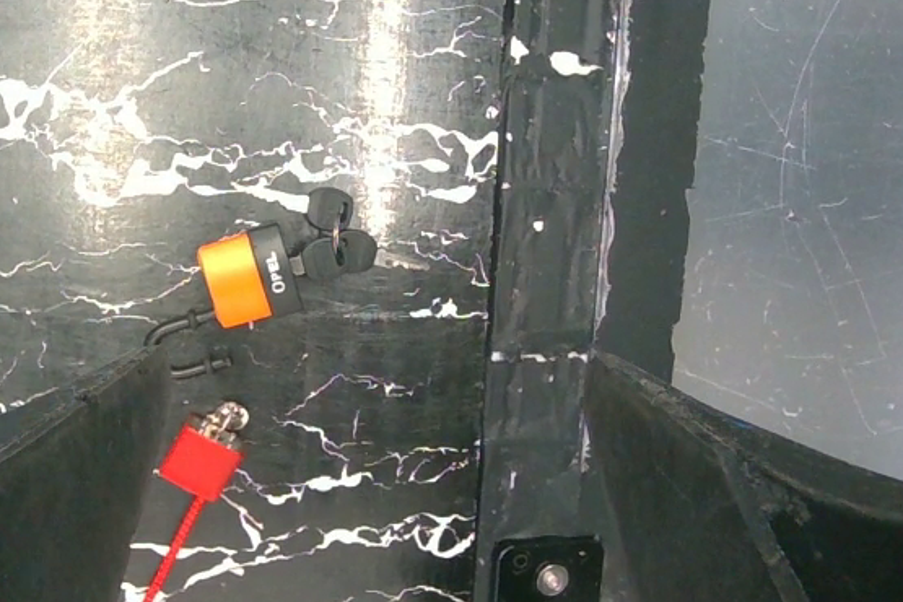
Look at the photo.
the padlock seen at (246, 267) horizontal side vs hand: left
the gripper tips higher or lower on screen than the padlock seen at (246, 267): lower
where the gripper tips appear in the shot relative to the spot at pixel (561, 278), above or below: below
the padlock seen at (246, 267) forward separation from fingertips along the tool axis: 142 millimeters
